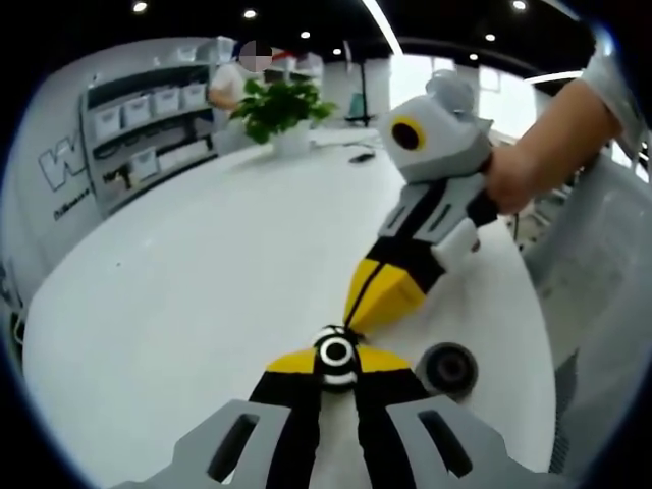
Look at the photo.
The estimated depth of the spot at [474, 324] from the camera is 14.2cm.
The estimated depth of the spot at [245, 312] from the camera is 17.2cm.
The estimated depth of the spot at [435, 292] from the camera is 17.6cm.
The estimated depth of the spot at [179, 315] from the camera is 16.6cm.
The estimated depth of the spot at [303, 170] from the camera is 52.7cm.
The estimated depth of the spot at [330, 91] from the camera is 389.7cm.
